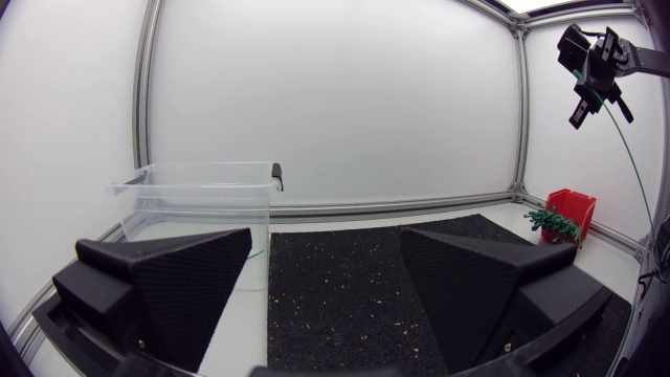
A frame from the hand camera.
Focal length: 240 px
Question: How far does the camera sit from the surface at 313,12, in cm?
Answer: Maybe 53.7 cm.

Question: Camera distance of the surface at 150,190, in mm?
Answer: About 252 mm.

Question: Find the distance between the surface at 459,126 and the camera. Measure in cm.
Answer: I'd say 69.0 cm.

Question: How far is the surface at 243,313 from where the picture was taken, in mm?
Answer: About 271 mm.

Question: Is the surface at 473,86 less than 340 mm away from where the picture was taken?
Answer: no

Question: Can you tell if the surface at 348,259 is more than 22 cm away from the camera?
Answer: yes

